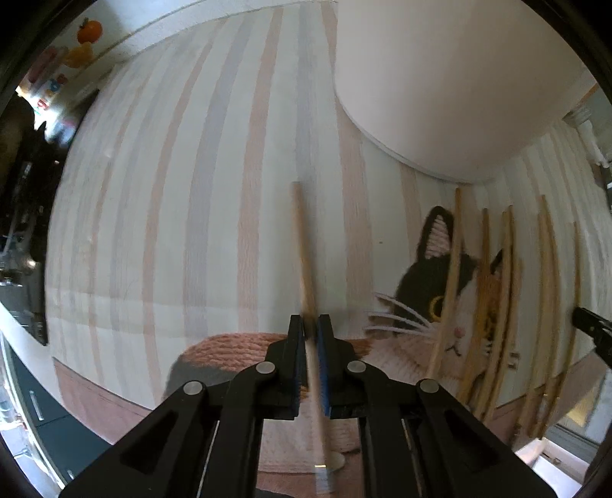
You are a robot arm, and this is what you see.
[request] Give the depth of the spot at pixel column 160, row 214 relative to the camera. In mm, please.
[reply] I'd say 142 mm.
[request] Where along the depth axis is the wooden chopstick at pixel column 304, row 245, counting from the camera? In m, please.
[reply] Somewhere near 0.133 m.
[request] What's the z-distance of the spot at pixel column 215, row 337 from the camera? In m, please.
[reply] Roughly 0.130 m from the viewpoint.
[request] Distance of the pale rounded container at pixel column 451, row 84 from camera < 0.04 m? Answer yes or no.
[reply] no
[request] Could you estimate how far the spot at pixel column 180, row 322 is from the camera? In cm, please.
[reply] The camera is 13.2 cm from the spot at pixel column 180, row 322.
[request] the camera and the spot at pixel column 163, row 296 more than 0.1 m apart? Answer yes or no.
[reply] yes
